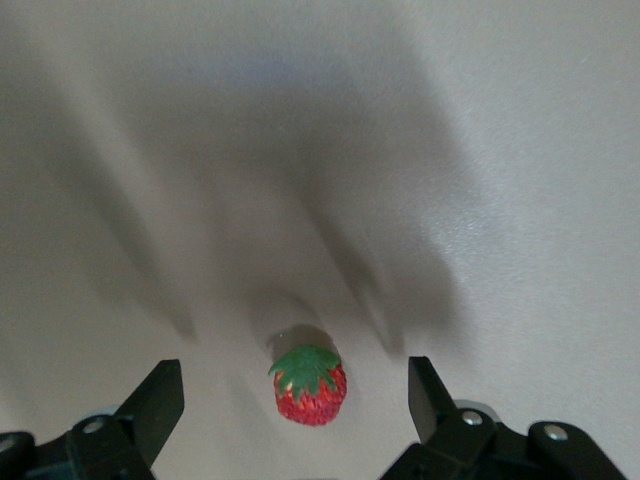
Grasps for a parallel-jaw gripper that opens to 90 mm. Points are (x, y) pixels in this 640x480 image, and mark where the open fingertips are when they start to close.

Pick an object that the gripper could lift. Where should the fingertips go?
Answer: [[246, 355], [372, 394]]

